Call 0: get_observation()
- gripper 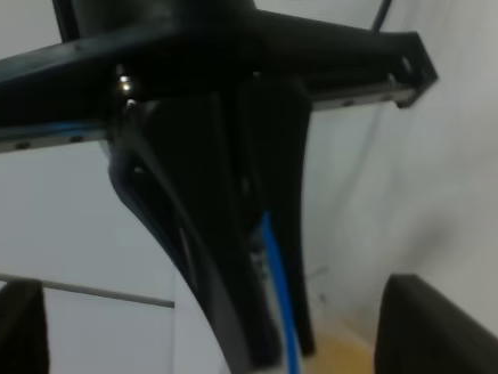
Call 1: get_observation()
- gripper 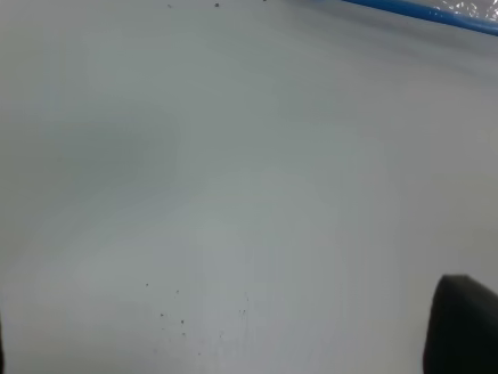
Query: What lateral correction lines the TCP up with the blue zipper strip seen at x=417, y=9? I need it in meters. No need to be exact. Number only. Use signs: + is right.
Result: 0.15
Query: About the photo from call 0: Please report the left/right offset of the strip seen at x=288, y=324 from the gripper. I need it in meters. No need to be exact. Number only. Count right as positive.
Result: 0.02
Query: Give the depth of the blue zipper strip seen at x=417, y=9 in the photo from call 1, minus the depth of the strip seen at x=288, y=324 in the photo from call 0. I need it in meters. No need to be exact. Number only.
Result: 0.30
